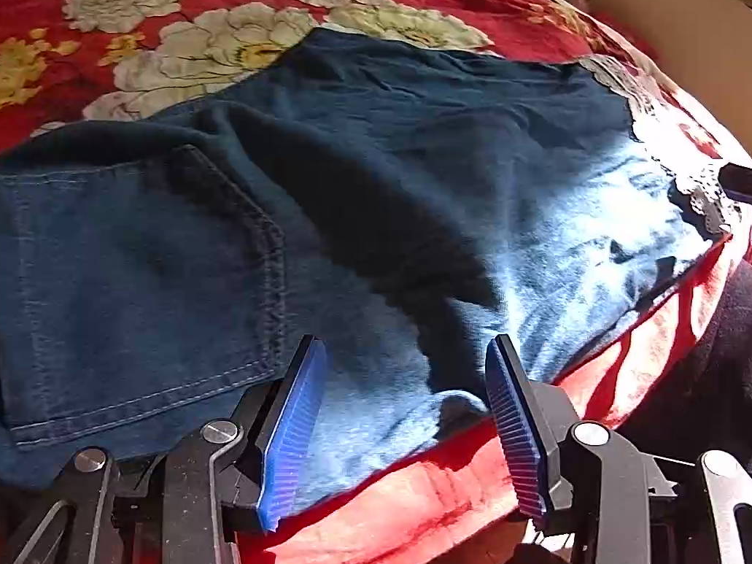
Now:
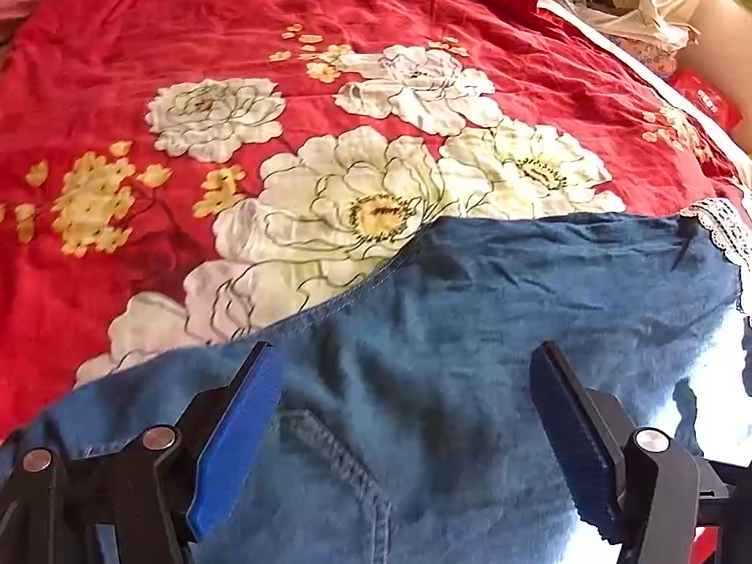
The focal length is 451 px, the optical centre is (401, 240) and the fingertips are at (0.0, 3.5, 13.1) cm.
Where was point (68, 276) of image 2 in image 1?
out of view
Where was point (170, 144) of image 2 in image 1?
[82, 23]
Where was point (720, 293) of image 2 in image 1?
[606, 113]
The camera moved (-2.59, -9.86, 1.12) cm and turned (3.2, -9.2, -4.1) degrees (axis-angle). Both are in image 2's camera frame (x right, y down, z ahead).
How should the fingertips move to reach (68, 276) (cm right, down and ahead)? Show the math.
Same point in image 1: out of view, so can't triangulate
Depth ≈ 21.6 cm
Right of the camera ≈ -20.0 cm
Down from the camera ≈ 2.1 cm
From the fingertips = (right, down, depth) − fingertips = (-20.0, 2.1, 21.6) − (0.0, 3.5, 13.1) = (-20.0, -1.4, 8.5) cm
Between the fingers? no
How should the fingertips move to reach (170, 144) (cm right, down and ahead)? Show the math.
Same point in image 1: (82, 23)
Lens distortion: too large to triangulate
Depth ≈ 28.7 cm
Right of the camera ≈ -16.6 cm
Down from the camera ≈ -6.9 cm
From the fingertips = (right, down, depth) − fingertips = (-16.6, -6.9, 28.7) − (0.0, 3.5, 13.1) = (-16.6, -10.4, 15.6) cm
Between the fingers? no
